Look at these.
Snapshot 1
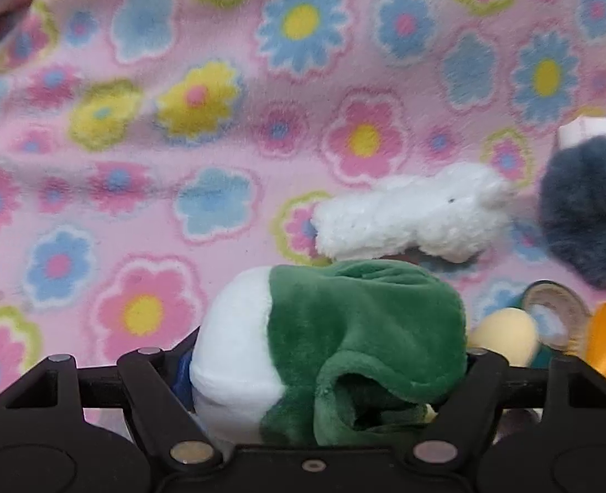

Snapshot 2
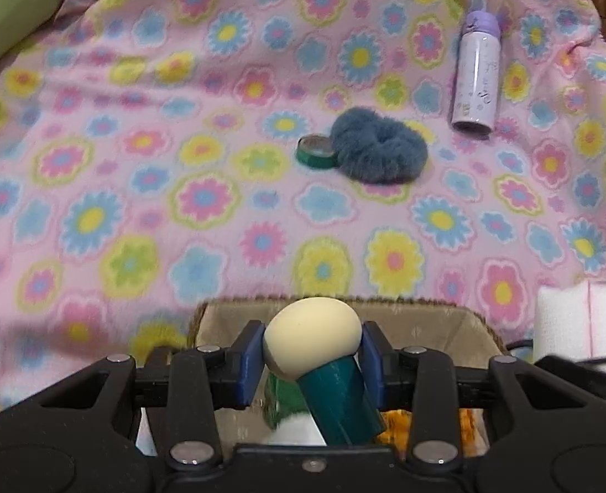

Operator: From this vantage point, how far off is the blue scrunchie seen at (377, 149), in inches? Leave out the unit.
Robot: 16.7
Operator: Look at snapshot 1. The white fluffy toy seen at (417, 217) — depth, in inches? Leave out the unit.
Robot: 8.0
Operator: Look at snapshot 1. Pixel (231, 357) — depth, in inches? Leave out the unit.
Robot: 4.0
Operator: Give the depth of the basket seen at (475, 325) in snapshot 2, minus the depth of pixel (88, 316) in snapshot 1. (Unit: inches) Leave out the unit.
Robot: 5.1
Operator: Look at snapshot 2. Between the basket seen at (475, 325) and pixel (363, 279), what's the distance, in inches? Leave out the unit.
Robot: 4.1
